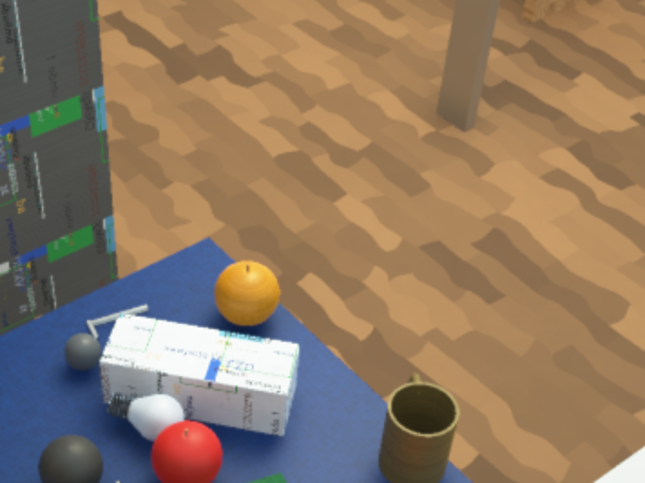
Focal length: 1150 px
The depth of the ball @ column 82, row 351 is 1.27 metres.
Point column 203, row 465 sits 1.15 metres from the camera.
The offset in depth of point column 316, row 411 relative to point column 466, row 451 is -0.77 metres.
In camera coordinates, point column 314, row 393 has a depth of 1.30 metres.
